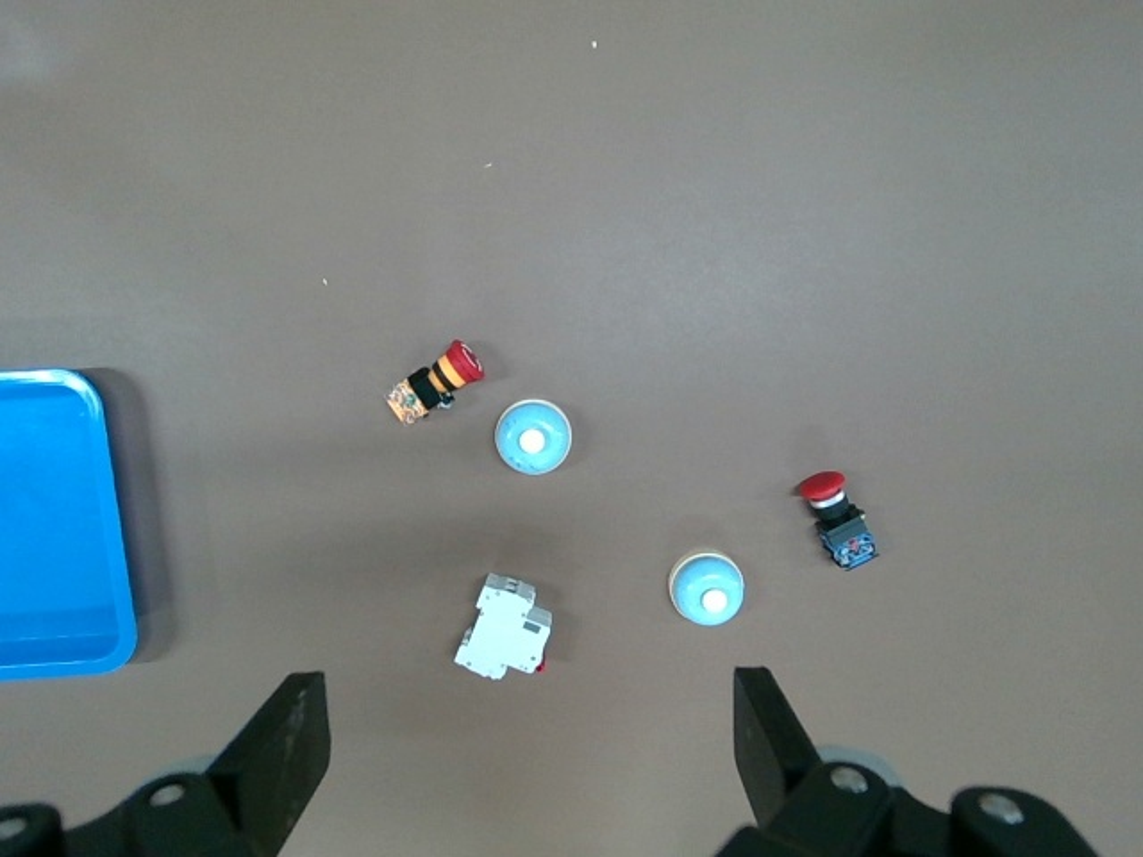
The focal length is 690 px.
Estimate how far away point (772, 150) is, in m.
0.56
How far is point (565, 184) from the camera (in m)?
0.56
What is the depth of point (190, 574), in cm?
61.0
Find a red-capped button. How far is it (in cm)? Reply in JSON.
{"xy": [824, 486], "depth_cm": 56.7}
